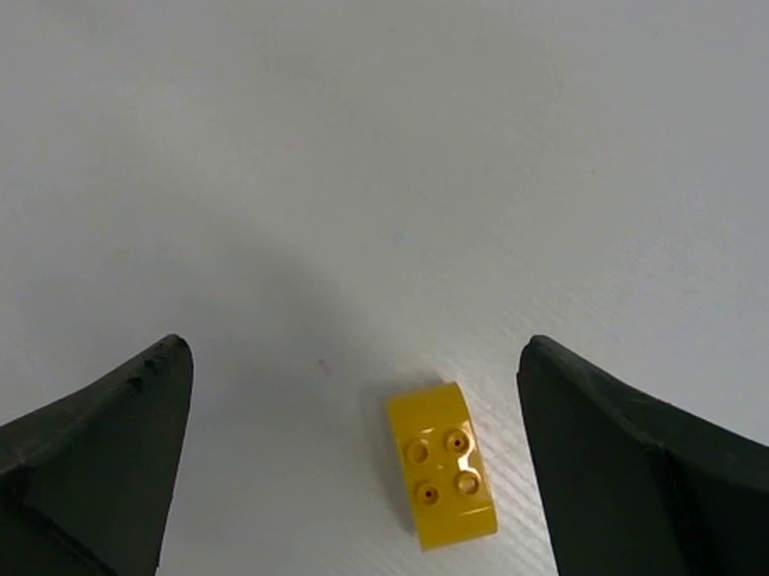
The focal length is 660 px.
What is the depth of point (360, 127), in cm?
32.8
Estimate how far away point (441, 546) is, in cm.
25.5
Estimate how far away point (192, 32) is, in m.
0.342
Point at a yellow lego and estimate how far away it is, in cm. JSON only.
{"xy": [431, 420], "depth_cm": 26.4}
